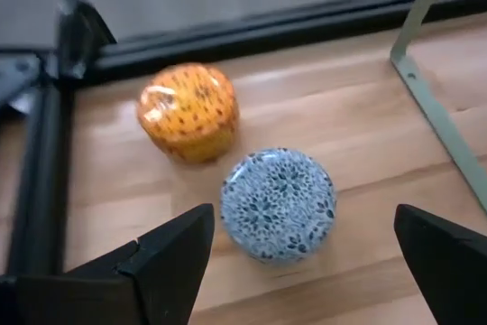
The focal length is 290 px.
Is the separation between the orange cup located at (188, 110) and the tool tip below 1.7 in? Return JSON. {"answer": false}
